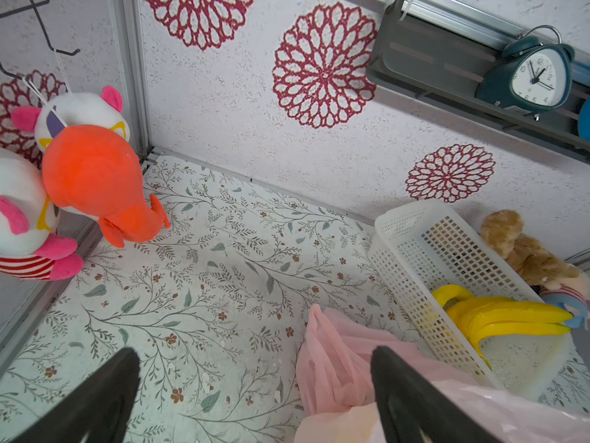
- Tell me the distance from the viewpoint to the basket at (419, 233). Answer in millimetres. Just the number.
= 697
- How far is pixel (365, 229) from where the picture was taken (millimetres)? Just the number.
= 669
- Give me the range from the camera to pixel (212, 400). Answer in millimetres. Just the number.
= 357
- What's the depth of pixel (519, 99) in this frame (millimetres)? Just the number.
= 380
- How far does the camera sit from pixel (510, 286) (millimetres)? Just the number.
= 619
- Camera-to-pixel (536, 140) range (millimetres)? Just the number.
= 452
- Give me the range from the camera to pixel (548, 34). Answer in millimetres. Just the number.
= 408
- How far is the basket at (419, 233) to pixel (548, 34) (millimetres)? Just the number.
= 404
